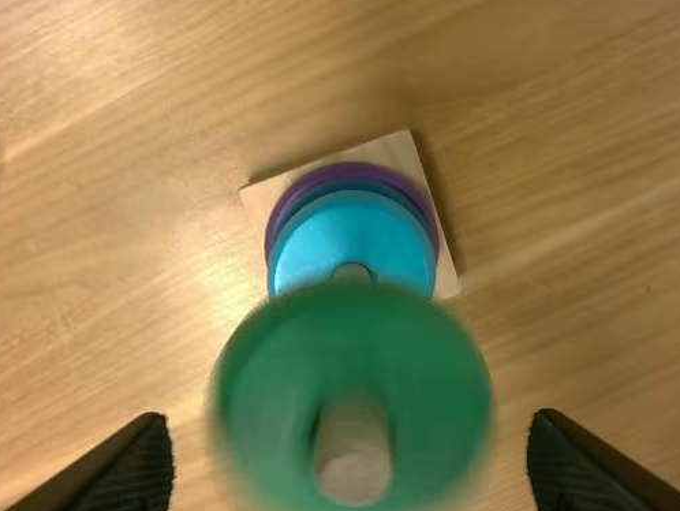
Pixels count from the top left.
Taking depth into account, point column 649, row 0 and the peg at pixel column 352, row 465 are 10.0 in apart.
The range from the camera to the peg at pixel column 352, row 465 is 3.6 in.
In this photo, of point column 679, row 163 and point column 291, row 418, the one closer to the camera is point column 291, row 418.
